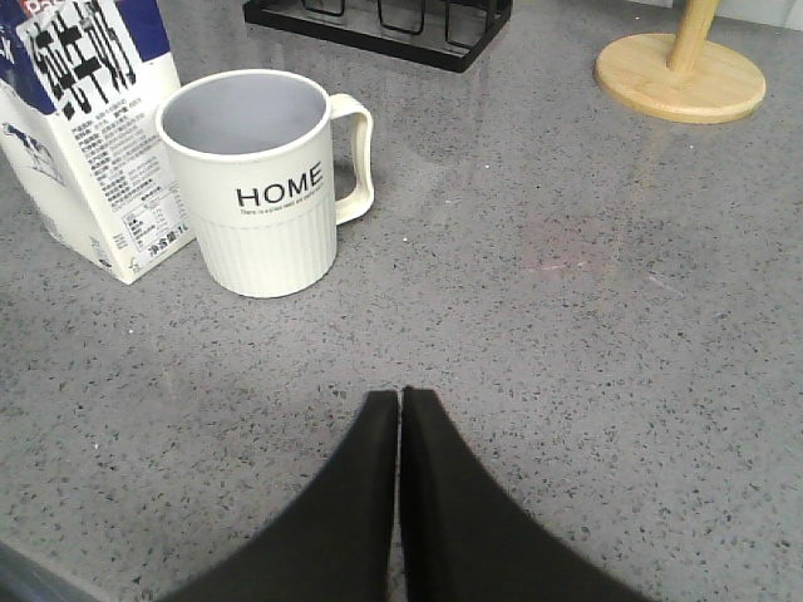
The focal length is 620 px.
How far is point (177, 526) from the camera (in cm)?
25.5
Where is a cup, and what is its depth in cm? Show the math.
Position in the image: (246, 132)
Opposite edges: (245, 70), (319, 277)
Apparent size = sqrt((319 - 245)**2 + (277 - 70)**2) = 220 px
Physical size ~ 11.7 cm
Distance = focal length * physical size / apparent size = 620 * 11.7 / 220 = 33.0 cm
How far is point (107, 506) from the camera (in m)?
0.26
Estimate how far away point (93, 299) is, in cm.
34.2
